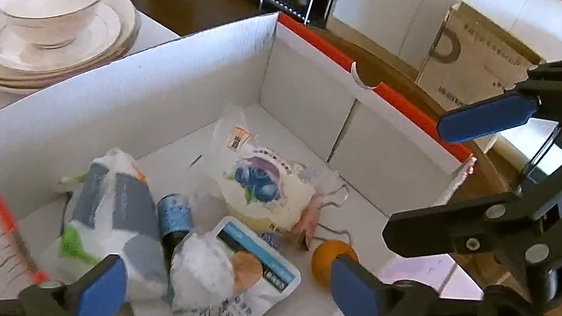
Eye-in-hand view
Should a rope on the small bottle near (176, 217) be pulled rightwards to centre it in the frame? yes
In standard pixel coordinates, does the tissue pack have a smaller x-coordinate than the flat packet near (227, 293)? yes
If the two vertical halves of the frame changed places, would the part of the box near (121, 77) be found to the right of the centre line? yes
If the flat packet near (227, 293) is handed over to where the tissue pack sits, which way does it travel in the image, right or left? left
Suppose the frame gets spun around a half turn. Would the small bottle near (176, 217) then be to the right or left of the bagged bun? right
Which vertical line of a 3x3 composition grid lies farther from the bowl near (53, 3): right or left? right
